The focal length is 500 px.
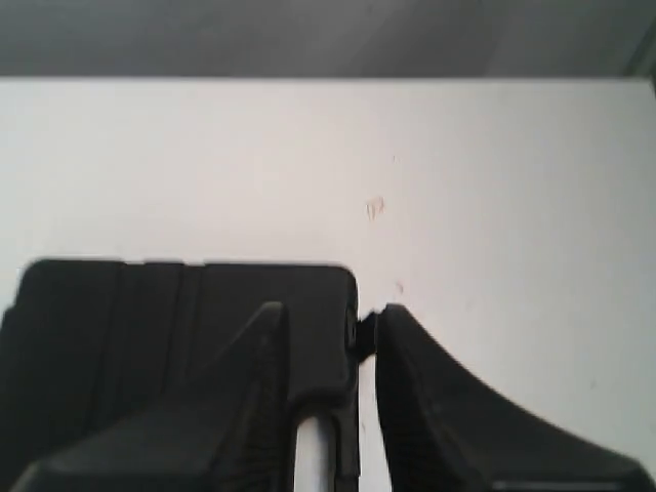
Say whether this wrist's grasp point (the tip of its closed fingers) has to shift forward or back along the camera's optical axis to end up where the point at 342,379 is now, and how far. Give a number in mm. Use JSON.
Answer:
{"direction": "forward", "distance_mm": 180}

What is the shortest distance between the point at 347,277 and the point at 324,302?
0.023 meters

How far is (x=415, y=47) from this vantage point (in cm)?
75.0

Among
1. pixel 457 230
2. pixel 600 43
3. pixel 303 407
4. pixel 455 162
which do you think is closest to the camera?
pixel 303 407

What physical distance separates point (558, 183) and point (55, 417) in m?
0.406

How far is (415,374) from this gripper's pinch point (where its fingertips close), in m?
0.039

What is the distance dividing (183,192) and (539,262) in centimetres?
29.1

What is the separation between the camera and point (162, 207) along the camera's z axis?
407 millimetres

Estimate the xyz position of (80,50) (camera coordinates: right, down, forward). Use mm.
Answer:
(-338, -239, 699)

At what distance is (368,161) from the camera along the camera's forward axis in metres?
0.438

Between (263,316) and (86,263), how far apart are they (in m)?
0.262

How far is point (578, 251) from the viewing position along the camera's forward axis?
407mm

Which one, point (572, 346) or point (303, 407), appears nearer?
point (303, 407)

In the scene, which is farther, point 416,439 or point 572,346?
point 572,346

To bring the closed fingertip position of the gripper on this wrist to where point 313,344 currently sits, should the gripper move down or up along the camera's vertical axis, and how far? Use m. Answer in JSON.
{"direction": "down", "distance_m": 0.039}

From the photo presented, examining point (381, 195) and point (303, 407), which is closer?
point (303, 407)

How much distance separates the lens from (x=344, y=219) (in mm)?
410

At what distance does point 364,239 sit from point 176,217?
0.151 m

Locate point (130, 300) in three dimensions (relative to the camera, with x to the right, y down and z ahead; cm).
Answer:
(-12.3, 4.7, 31.8)

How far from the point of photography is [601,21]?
2.488 feet

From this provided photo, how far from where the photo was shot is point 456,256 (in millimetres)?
400

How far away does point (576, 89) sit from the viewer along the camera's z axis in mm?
485

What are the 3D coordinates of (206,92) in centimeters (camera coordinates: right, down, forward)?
(-11.0, -12.1, 46.3)

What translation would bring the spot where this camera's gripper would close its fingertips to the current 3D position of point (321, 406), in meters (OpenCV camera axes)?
(-0.005, 0.076, 0.186)

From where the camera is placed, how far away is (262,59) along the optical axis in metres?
0.741

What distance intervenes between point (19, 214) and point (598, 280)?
453mm

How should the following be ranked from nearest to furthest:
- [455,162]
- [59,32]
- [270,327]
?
[270,327], [455,162], [59,32]
